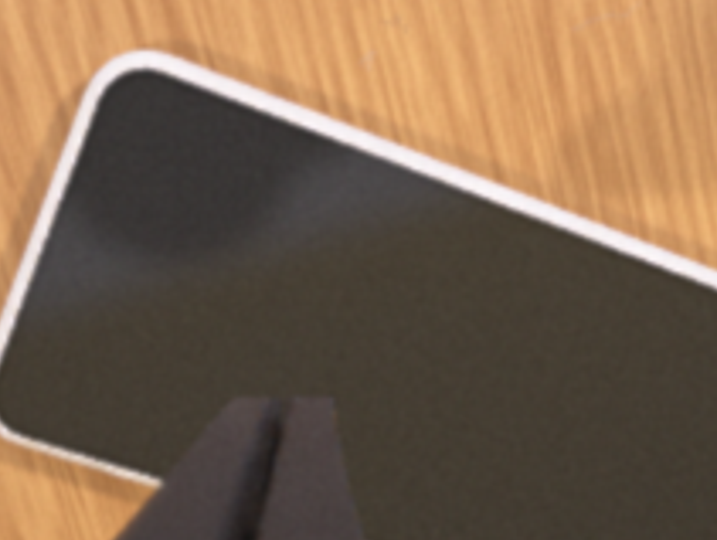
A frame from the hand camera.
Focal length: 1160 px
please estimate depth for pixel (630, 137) 20.1 cm
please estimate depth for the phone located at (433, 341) 19.7 cm
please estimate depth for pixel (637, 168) 20.3 cm
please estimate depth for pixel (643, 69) 19.8 cm
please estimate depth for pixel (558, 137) 19.9 cm
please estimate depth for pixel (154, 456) 19.6 cm
